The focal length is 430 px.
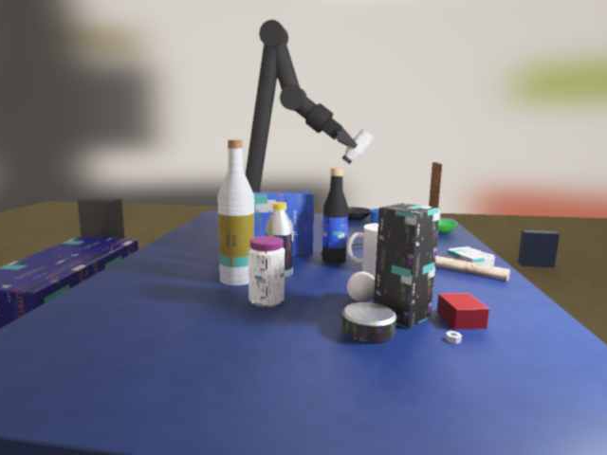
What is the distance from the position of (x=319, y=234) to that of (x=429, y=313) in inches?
24.82

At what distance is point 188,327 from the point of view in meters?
0.698

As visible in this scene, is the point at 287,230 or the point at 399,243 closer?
the point at 399,243

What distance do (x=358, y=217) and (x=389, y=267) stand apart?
83.3 centimetres

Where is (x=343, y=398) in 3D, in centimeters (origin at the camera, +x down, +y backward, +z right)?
(20.9, -52.8, 4.9)

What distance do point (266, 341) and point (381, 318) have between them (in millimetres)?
182

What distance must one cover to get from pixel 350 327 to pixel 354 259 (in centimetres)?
34.0

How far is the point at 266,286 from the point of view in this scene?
30.51 inches

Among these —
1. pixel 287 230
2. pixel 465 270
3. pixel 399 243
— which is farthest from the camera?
pixel 465 270

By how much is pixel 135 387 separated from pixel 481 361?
47.5 centimetres

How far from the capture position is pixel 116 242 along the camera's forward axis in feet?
6.127

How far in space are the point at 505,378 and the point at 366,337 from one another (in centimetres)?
18.8

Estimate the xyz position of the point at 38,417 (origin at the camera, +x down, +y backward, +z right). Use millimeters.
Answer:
(217, -465, -301)

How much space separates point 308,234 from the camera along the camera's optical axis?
111.7 centimetres

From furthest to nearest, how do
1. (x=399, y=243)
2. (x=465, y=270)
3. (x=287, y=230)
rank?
(x=465, y=270)
(x=287, y=230)
(x=399, y=243)

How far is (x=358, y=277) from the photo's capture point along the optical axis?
80.9cm

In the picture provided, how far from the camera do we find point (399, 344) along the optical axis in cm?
66.8

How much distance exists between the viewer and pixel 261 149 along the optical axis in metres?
1.255

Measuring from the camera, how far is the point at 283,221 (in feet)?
3.066

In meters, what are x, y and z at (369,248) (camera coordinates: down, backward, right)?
(0.048, -0.973, 0.147)

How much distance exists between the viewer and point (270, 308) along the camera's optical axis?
0.785m

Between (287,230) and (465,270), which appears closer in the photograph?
(287,230)
